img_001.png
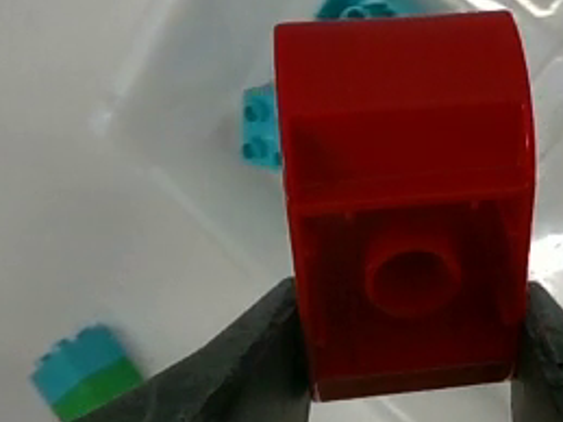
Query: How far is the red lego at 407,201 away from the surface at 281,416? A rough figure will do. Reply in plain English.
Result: About 36 mm.
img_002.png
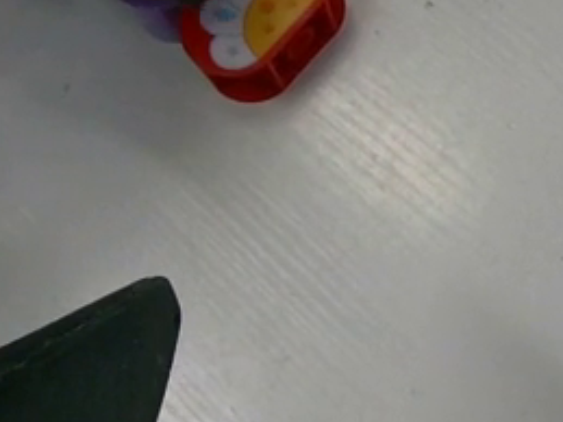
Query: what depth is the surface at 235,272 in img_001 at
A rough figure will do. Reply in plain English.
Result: Somewhere near 416 mm.
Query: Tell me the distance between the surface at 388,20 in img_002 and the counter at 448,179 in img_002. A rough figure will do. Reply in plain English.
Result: Estimated: 67 mm.
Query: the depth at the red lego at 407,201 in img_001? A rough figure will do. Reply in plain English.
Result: Roughly 105 mm.
